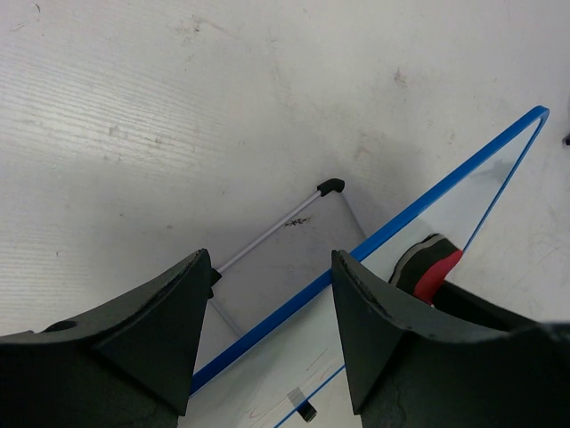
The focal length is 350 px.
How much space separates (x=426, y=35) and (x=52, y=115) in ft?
1.093

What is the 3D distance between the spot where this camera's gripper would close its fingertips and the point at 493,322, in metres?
0.136

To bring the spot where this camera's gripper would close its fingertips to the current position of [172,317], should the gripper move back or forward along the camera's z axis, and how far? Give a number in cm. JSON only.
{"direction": "back", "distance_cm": 5.0}

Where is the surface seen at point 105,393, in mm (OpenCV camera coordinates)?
(-33, 32, 64)

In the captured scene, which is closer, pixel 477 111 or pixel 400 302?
pixel 400 302

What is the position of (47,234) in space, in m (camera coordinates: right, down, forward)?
(-0.157, 0.011, 0.231)

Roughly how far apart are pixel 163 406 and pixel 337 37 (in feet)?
0.997

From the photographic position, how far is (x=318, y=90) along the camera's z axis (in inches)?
11.83

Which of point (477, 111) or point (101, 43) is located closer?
point (101, 43)

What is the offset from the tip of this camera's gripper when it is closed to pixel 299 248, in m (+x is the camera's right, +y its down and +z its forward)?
(0.020, 0.010, 0.166)

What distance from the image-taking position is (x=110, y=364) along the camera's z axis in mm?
65

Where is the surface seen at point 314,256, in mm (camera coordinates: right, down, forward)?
(29, 35, 324)

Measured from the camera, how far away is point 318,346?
0.689 feet

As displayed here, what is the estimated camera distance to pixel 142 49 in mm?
239

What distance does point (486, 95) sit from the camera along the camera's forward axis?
1.281ft

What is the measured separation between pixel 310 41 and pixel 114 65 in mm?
154

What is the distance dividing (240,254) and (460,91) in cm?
29.3

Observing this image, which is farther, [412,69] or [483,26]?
[483,26]

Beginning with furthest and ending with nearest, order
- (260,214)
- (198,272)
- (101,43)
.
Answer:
(260,214)
(101,43)
(198,272)

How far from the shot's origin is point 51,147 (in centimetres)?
22.5

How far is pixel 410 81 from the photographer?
34.2 centimetres

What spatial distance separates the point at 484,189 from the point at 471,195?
1.8 centimetres

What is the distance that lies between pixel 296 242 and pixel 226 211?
70 millimetres

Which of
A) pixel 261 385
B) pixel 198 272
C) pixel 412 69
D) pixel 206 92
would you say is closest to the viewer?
pixel 198 272

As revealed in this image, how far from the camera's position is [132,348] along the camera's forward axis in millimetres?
74

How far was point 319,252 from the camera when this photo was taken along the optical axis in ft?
1.066

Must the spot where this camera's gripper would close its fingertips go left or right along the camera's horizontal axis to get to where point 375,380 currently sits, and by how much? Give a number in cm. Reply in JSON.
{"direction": "right", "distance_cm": 2.7}
